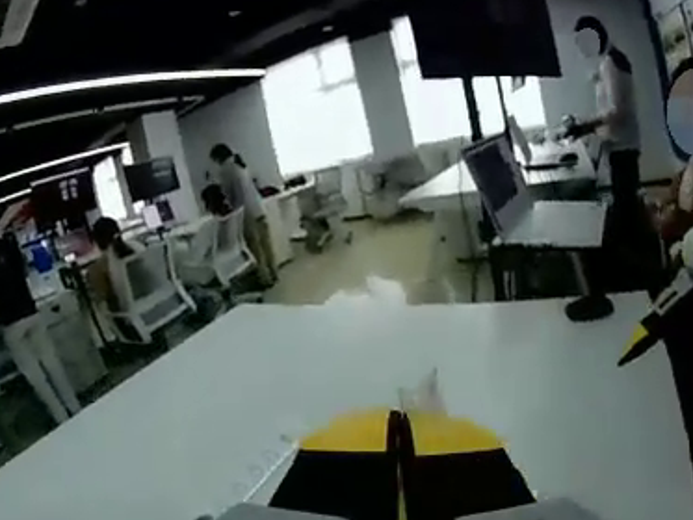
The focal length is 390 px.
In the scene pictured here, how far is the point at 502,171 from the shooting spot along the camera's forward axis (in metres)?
1.004

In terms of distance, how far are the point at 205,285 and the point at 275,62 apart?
13.401 ft

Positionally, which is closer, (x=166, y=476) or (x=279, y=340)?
(x=166, y=476)

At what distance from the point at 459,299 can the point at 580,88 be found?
3052mm

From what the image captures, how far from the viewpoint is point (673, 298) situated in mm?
306

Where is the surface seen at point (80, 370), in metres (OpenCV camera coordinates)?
(-2.058, 0.878, 2.431)

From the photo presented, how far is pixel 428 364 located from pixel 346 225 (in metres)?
4.898

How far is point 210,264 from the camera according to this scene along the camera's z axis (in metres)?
2.976

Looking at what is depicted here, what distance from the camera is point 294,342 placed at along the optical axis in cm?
93.7

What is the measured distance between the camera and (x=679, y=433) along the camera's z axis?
0.333 metres

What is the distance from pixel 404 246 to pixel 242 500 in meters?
3.805

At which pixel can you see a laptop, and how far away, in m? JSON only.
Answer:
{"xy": [502, 179], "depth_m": 0.983}

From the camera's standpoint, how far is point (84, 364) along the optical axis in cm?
247.5

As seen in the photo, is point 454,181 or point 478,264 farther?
point 478,264

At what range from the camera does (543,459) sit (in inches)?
16.19

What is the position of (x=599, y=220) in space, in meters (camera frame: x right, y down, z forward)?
(0.647, -0.093, 0.860)

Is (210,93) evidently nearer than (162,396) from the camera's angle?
No

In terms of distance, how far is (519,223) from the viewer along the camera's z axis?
3.164ft
